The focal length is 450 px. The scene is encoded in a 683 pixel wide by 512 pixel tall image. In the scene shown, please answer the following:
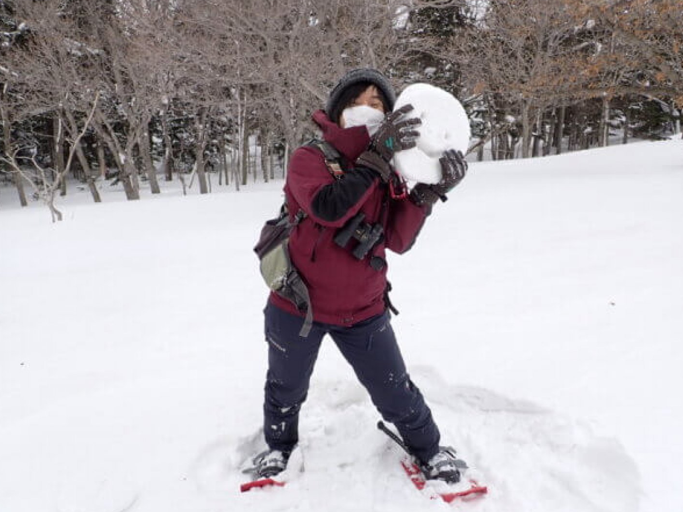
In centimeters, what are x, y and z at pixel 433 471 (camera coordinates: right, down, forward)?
(43, 100, 211)

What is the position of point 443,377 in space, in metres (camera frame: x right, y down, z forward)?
(0.65, 0.77, 2.89)

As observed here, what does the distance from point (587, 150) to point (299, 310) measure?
17502 millimetres

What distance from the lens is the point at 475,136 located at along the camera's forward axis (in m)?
29.0

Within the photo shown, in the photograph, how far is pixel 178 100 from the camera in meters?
22.2

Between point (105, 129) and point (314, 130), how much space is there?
44.9 feet

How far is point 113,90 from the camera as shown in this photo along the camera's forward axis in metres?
19.0

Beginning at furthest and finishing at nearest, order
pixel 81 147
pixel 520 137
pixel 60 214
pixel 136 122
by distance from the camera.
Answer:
pixel 520 137, pixel 81 147, pixel 136 122, pixel 60 214

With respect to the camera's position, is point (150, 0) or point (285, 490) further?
point (150, 0)

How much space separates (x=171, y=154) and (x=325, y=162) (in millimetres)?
30163

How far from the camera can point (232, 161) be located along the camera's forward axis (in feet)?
98.6

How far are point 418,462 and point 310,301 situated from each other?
1.01 meters

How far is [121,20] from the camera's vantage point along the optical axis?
655 inches

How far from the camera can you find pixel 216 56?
1164cm

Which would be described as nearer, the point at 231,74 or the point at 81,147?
the point at 231,74

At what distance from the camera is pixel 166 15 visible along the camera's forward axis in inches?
597

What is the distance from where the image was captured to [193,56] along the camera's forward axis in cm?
1209

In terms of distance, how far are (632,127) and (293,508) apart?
128 ft

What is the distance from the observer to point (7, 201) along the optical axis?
92.0 feet

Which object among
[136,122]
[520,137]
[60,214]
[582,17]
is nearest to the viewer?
[582,17]

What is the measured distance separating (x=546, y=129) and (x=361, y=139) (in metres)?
40.5

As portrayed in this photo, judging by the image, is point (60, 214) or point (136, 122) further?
point (136, 122)

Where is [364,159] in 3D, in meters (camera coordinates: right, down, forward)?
(0.08, -0.36, 1.65)
